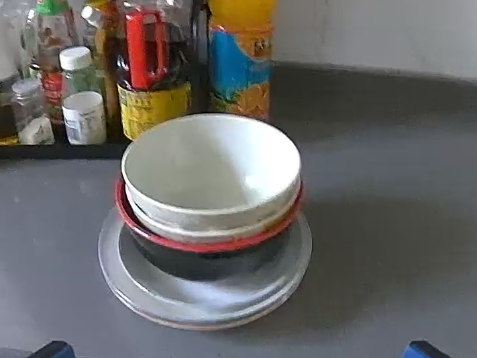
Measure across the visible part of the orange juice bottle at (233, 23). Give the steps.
True size ≈ 7.4 cm
Opposite edges: (211, 23), (272, 23)
Size in pixels = 272 - 211 = 61 px
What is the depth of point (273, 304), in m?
0.441
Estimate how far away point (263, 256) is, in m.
0.441
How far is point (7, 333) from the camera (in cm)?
45.1
